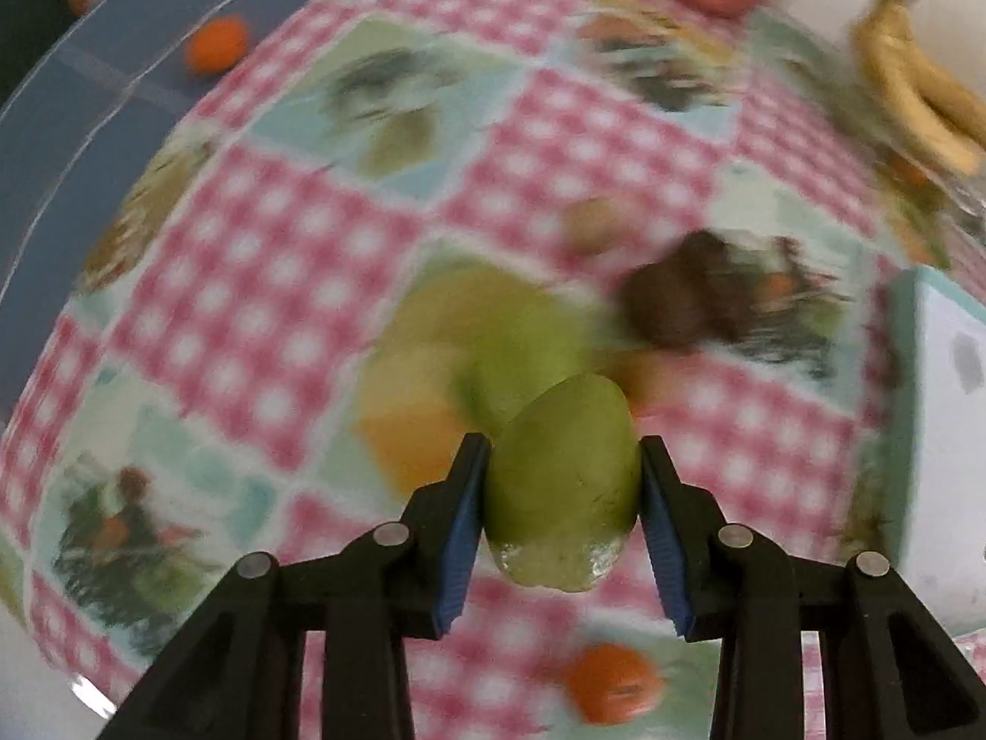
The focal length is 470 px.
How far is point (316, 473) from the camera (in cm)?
15.8
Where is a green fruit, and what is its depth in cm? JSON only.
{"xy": [563, 479], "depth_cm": 9.0}
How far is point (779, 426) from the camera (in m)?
0.210
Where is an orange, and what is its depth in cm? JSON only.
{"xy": [614, 683], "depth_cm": 12.9}
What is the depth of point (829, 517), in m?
0.200
